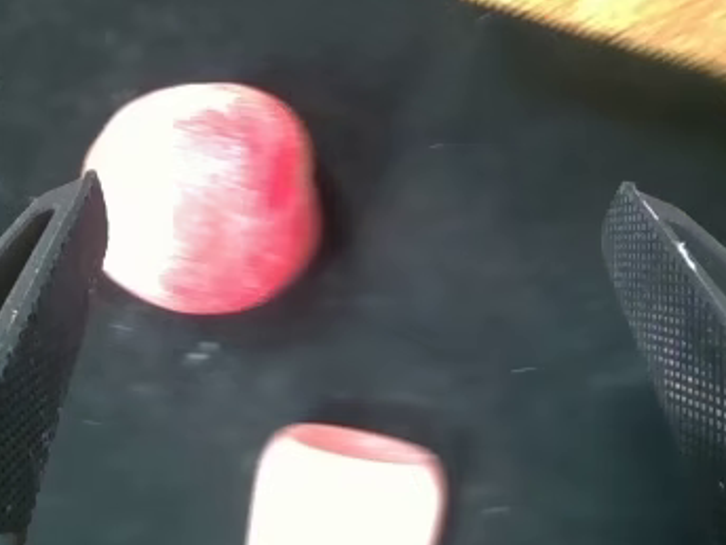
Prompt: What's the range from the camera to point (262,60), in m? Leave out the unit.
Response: 0.229

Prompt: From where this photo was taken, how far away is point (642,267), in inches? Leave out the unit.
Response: 4.7

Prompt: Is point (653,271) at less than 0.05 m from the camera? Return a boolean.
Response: false

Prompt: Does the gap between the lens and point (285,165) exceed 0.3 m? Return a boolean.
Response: false

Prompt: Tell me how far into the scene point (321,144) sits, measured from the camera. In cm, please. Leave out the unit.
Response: 22.9

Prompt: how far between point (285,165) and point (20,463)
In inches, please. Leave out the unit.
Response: 4.3

